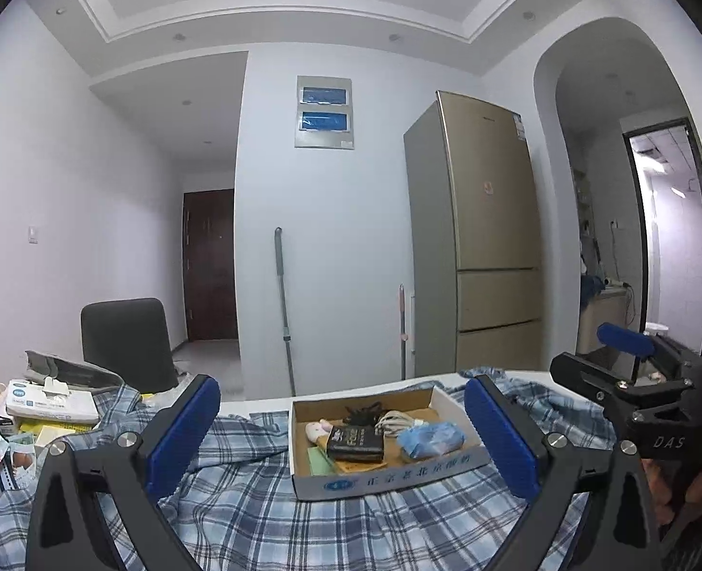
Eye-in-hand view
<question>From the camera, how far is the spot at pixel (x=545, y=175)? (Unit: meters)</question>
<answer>1.369</answer>
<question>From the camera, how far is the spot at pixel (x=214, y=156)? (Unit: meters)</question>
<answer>3.241</answer>
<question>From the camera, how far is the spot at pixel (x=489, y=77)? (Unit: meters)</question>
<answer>1.621</answer>
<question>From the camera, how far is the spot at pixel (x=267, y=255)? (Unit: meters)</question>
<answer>1.445</answer>
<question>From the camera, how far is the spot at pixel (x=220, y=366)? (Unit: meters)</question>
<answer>2.859</answer>
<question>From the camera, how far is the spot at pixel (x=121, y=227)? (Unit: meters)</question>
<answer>2.025</answer>
